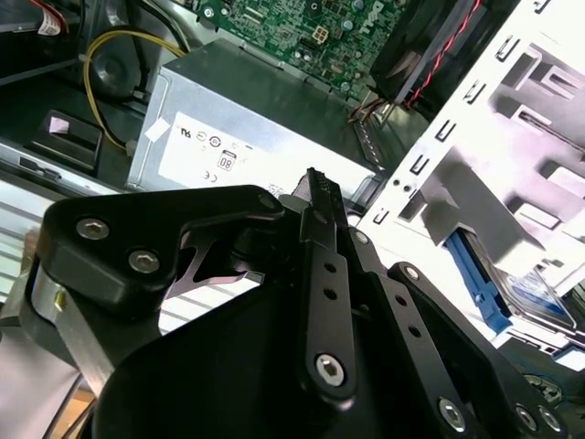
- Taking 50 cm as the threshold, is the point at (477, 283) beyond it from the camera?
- No.
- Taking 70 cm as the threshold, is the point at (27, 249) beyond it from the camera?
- No.
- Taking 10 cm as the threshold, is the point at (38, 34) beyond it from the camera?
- Yes.
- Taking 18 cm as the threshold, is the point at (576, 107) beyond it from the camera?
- Yes.
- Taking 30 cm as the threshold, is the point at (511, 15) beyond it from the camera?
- No.
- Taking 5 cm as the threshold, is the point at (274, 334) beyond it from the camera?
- Yes.
